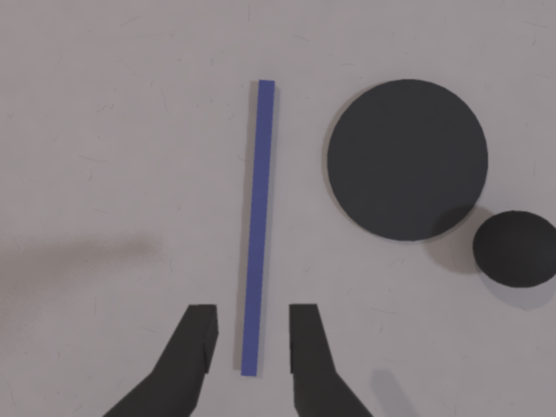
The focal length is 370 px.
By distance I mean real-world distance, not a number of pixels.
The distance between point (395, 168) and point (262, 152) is 7.1 cm.
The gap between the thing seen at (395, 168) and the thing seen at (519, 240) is 0.9 cm.
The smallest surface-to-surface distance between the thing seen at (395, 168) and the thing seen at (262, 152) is 3.1 cm.
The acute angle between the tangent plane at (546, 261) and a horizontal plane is 10 degrees.
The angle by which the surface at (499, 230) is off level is 65 degrees.
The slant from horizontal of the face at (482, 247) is 82 degrees.
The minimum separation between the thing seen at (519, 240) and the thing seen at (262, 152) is 10.7 cm.
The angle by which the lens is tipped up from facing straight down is 2 degrees.
